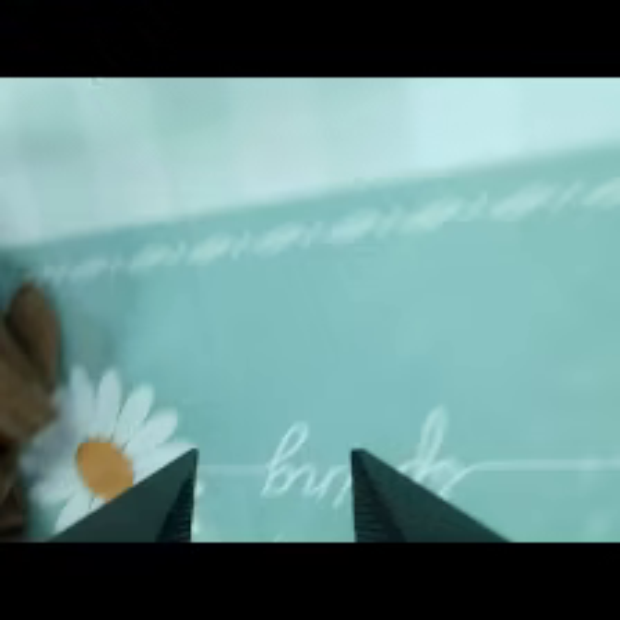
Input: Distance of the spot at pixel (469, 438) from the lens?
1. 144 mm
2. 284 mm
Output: 2
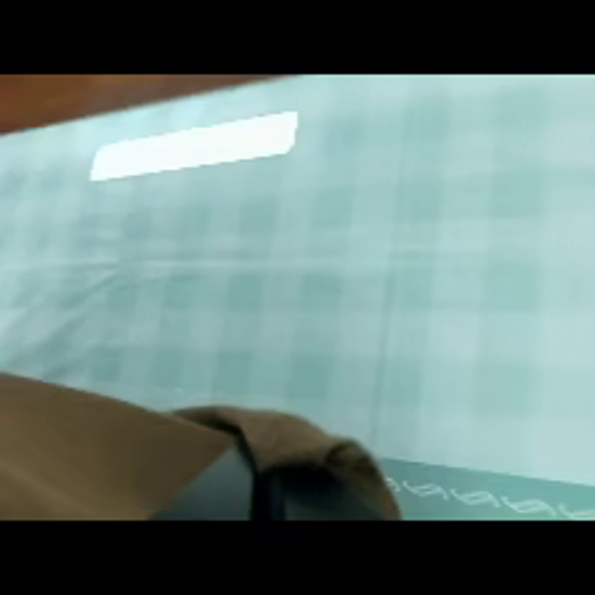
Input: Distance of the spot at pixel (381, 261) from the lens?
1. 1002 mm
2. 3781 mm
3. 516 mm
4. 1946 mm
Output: 3
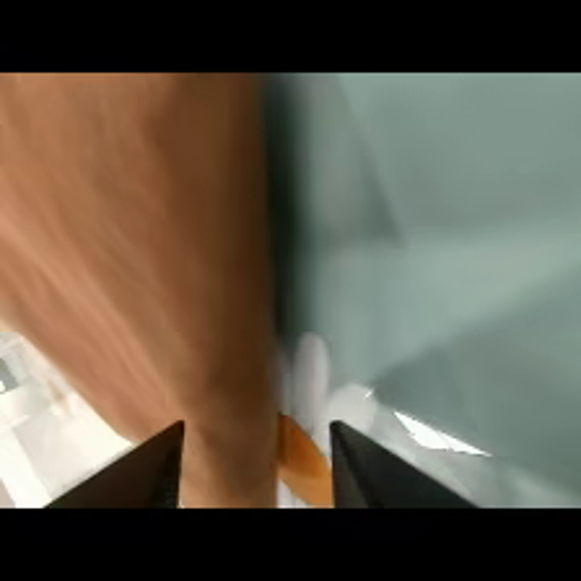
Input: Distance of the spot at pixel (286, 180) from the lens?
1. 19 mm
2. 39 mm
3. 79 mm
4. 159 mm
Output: 4
